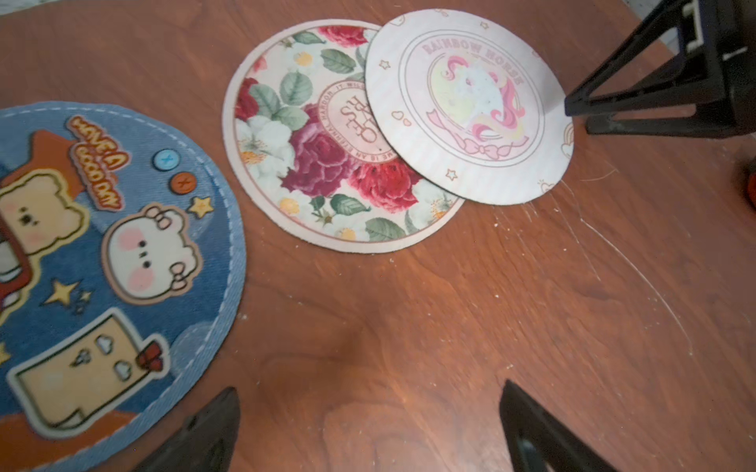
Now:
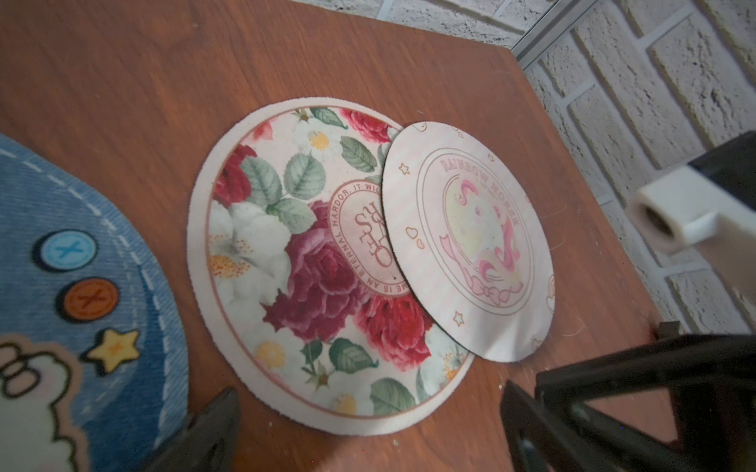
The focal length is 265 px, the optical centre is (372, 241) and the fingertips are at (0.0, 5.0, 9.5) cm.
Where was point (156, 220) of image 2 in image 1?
[205, 137]
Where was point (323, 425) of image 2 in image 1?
[332, 246]
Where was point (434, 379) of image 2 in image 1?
[422, 218]
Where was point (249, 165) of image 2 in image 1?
[254, 90]
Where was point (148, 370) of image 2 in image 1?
[219, 216]
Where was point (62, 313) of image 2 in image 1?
[172, 191]
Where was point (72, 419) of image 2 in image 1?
[189, 238]
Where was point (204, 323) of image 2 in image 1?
[245, 191]
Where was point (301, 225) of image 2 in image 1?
[298, 123]
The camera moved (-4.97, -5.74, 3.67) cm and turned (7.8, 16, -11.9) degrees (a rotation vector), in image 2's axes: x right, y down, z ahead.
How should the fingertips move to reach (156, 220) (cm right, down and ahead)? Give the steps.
In image 1: (205, 137)
Lens distortion: small
Corrected for the turn = (205, 137) rotated by (-7.8, -16, 11.9) degrees = (121, 112)
Shift in y = 112 - 220 = -108 px
Pixels from centre = 112 - 241 = -129 px
Depth = (focal length × move down - pixels from centre × move ahead) / shift = (265 × (-5.74) - (-129) × 3.67) / (-108) = (-1521.1 - (-473.43)) / (-108) = -1047.67 / (-108) = 9.7 cm
Right of the camera = (x - centre x) × depth / focal length = (156 - 372) × 9.7 / 265 = -7.9 cm
Down from the camera = (y - centre y) × depth / focal length = (220 - 241) × 9.7 / 265 = -0.8 cm
Offset = (right, down, depth) - fingertips = (-7.9, -0.8, 9.7) - (0.0, 5.0, 9.5) = (-7.9, -5.8, 0.2) cm
Would closing now pinch that exact spot? no
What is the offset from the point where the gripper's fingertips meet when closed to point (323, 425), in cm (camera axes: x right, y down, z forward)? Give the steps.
In image 1: (332, 246)
Lens distortion: small
Corrected for the turn = (332, 246) rotated by (-7.8, -16, 11.9) degrees = (246, 267)
Shift in y = 267 - 425 = -158 px
Pixels from centre = 267 - 241 = 26 px
Depth = (focal length × move down - pixels from centre × move ahead) / shift = (265 × (-5.74) - 26 × 3.67) / (-158) = (-1521.1 - 95.42) / (-158) = -1616.52 / (-158) = 10.2 cm
Right of the camera ≈ -1.9 cm
Down from the camera ≈ 6.6 cm
Offset = (right, down, depth) - fingertips = (-1.9, 6.6, 10.2) - (0.0, 5.0, 9.5) = (-1.9, 1.6, 0.7) cm
Would closing now pinch that exact spot? no
